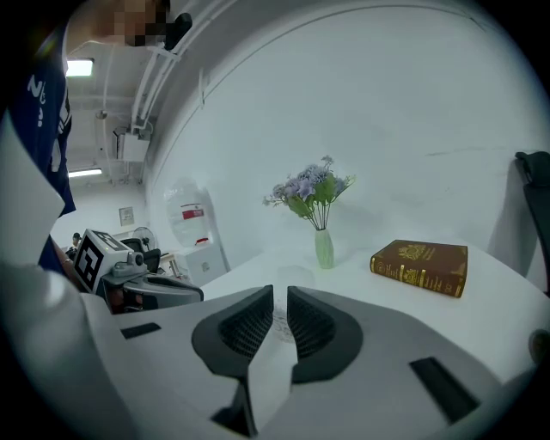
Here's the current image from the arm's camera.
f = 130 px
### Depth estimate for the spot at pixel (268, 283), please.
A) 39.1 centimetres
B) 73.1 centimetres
A

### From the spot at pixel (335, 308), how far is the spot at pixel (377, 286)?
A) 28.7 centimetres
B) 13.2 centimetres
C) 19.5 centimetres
A

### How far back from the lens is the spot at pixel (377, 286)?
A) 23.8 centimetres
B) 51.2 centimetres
A

